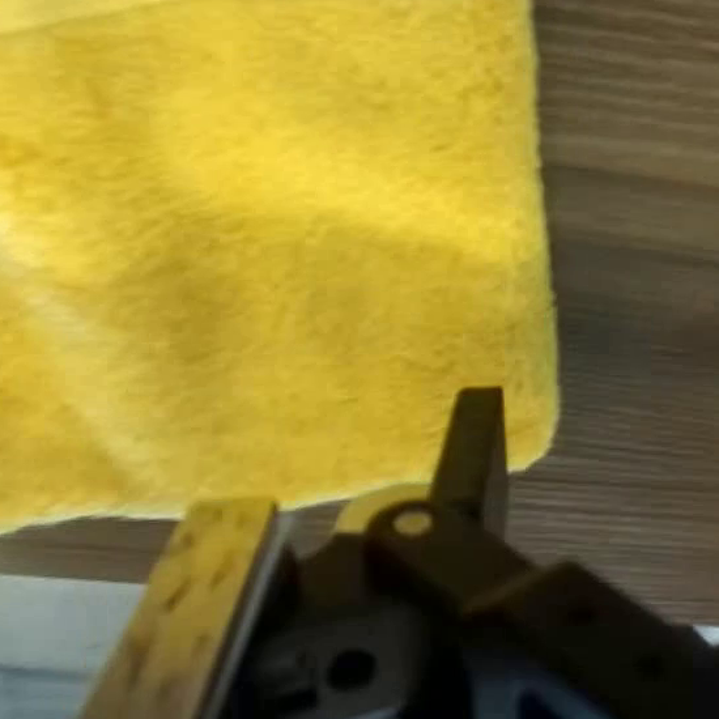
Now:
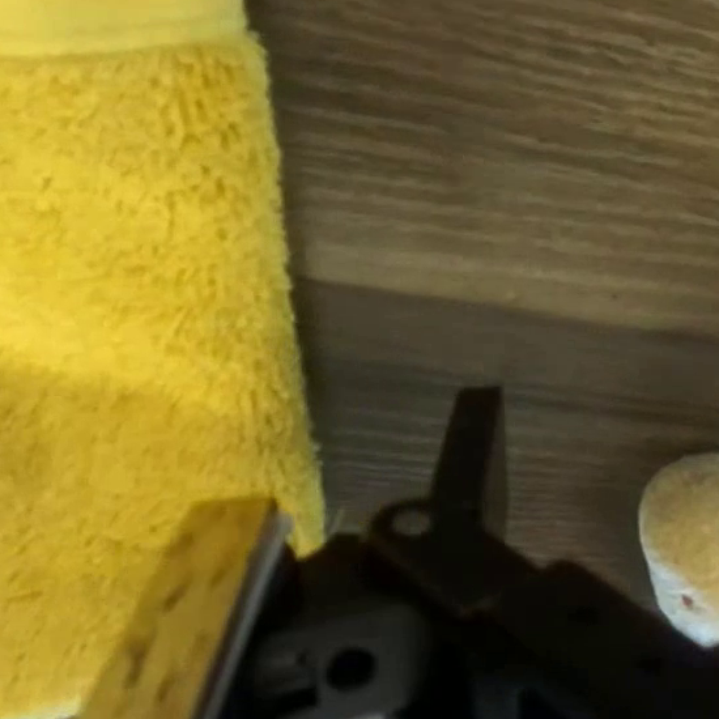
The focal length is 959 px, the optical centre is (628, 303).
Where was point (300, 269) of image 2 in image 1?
[545, 152]
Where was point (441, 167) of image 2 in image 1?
[652, 70]
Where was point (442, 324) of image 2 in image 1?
[650, 199]
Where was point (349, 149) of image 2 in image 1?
[583, 57]
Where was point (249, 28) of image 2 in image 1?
out of view
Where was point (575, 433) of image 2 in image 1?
out of view
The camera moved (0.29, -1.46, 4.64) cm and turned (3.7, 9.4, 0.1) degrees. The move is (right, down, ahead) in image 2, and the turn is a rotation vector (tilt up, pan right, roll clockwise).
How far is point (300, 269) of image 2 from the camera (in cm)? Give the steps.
Match in image 1: (545, 152)
Lens distortion: small
Corrected for the turn = (545, 152) rotated by (-3.7, -9.4, -0.1) degrees = (384, 212)
Parallax in x = 384 - 300 = 84 px
Pixels from centre = 384 - 628 = -244 px
Depth = (focal length * move right - pixels from centre * move ahead) / parallax = (959 * 0.29 - (-244) * 4.64) / 84 = (278.11 - (-1132.16)) / 84 = 1410.27 / 84 = 16.8 cm
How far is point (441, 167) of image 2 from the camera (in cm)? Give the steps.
Match in image 1: (652, 70)
Lens distortion: small
Corrected for the turn = (652, 70) rotated by (-3.7, -9.4, -0.1) degrees = (494, 133)
Parallax in x = 494 - 441 = 53 px
Pixels from centre = 494 - 628 = -134 px
Depth = (focal length * move right - pixels from centre * move ahead) / parallax = (959 * 0.29 - (-134) * 4.64) / 53 = (278.11 - (-621.76)) / 53 = 899.87 / 53 = 17.0 cm
